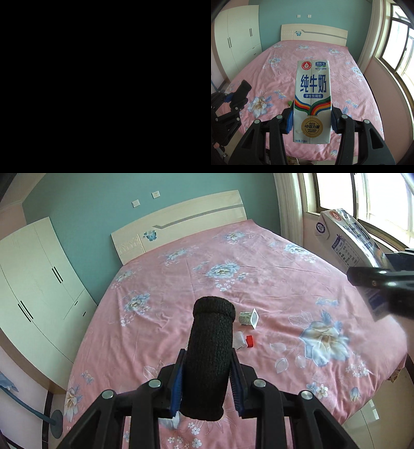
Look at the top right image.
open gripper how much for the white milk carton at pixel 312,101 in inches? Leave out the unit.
1.9
